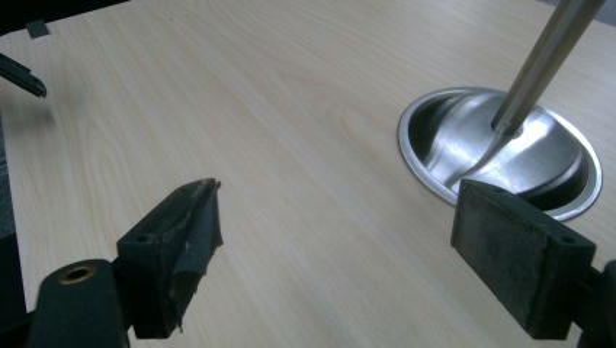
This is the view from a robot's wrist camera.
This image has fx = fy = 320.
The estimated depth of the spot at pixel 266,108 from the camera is 28.3 centimeters.
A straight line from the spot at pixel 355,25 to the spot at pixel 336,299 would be 31.5 centimeters long.
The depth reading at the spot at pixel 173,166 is 24.5 centimeters.
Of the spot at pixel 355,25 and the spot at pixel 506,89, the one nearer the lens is the spot at pixel 506,89.
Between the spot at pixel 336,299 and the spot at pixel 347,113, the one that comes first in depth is the spot at pixel 336,299.
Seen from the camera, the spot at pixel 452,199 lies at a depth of 21.3 centimeters.
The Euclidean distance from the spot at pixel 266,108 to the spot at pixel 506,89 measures 22.1 centimeters.
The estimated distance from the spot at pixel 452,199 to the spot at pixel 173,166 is 20.6 centimeters.
